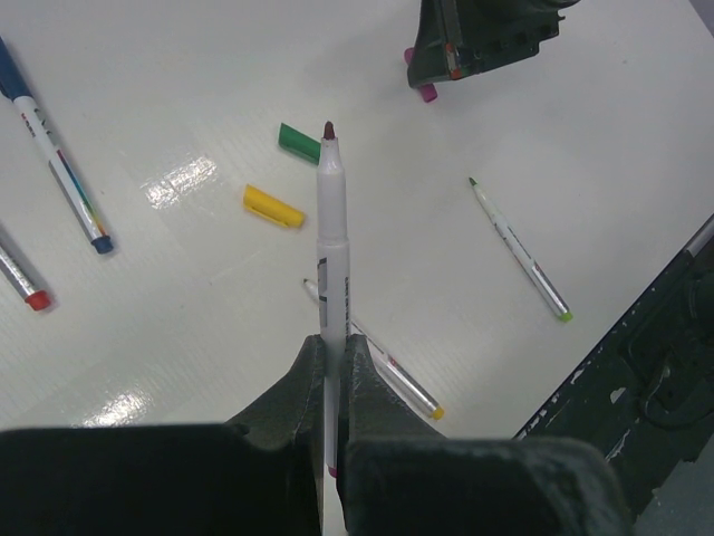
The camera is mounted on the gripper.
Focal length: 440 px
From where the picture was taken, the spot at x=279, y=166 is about 0.294 m away.
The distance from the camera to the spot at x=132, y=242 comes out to 0.259 m.
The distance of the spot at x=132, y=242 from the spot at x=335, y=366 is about 0.193 m.
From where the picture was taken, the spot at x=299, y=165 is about 0.298 m away.
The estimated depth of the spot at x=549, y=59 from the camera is 0.384 m.
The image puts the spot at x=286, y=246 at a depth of 0.287 m.
